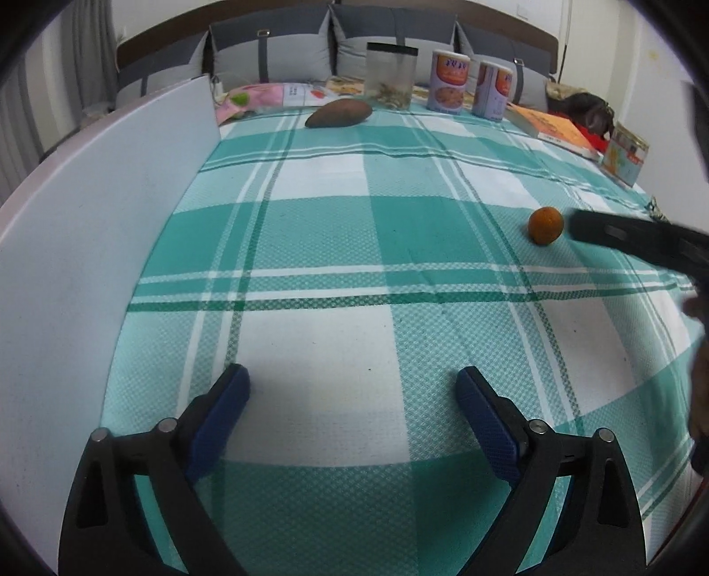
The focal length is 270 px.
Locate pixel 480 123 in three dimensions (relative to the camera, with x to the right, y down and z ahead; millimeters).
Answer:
(217, -286, 359)

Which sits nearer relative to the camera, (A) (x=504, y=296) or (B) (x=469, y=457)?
(B) (x=469, y=457)

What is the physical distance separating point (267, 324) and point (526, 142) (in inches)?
18.52

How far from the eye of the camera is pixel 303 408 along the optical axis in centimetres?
10.6

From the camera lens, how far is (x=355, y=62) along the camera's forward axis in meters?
0.857

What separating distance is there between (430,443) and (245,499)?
0.079 meters

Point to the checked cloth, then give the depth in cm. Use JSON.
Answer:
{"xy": [399, 230], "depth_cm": 17.4}

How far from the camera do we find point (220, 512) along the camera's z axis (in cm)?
7.5

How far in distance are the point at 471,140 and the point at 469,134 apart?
1.08 inches

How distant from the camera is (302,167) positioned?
0.228 metres

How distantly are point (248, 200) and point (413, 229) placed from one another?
12.8cm

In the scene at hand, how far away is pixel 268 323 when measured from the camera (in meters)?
0.131

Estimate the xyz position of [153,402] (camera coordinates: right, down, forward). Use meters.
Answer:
(-0.097, 0.054, 0.101)

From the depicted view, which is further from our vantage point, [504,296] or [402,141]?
[402,141]

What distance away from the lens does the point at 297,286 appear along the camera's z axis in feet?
0.478

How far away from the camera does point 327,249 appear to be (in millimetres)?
163

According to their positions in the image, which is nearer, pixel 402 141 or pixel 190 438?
pixel 190 438

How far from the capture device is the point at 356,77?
904 mm
